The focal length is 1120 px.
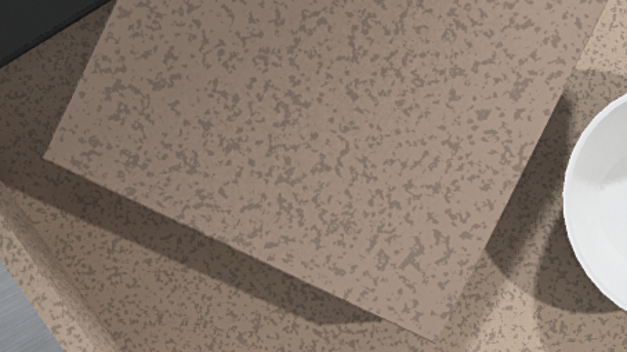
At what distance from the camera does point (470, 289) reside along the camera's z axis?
56.1cm

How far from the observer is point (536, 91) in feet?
1.64

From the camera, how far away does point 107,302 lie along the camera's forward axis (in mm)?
550

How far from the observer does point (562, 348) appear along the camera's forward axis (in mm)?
561

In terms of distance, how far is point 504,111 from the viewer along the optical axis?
1.637 ft

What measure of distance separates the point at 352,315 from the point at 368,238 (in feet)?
0.22

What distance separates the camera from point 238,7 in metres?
0.49

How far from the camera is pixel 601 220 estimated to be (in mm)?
564

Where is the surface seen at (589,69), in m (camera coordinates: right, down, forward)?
(0.142, -0.055, 0.576)

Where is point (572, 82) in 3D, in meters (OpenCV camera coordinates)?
(0.133, -0.048, 0.574)

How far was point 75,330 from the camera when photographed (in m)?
0.48
